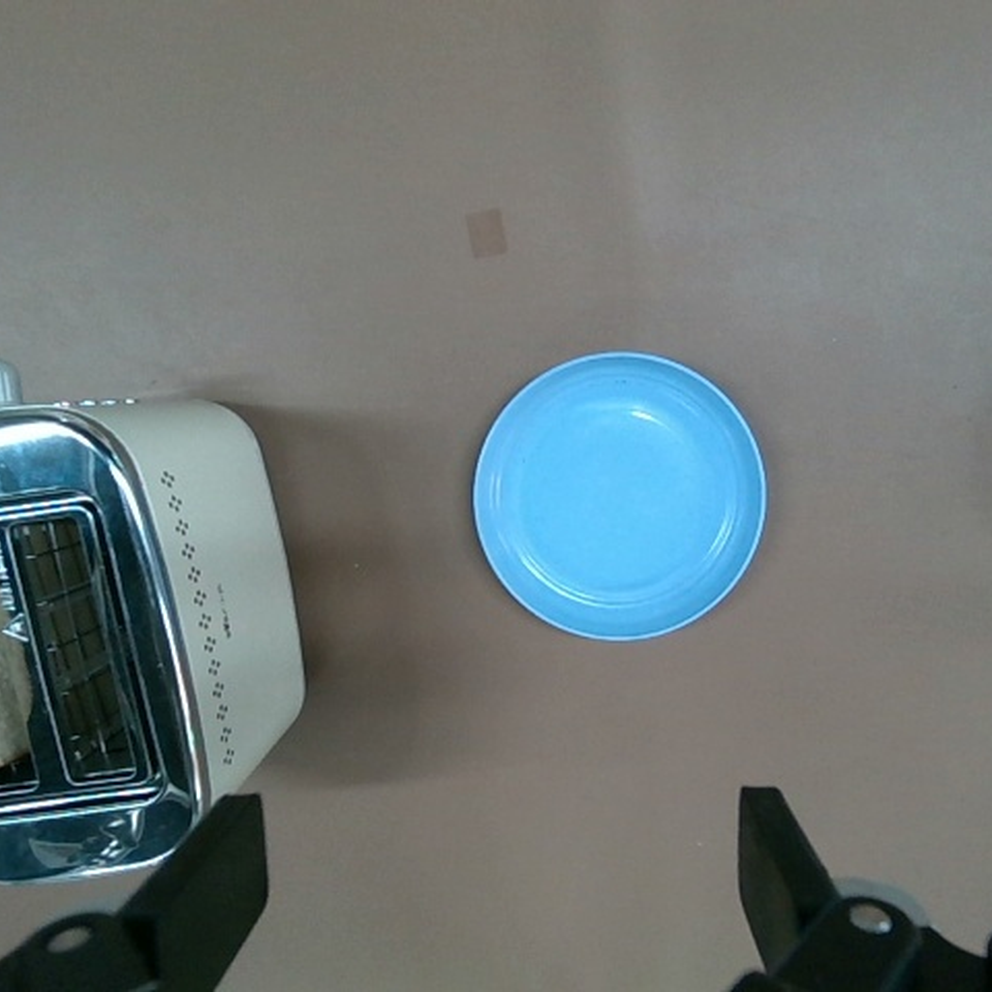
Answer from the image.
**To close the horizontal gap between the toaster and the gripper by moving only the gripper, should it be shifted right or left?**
left

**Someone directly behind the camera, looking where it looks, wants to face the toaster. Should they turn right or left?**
left

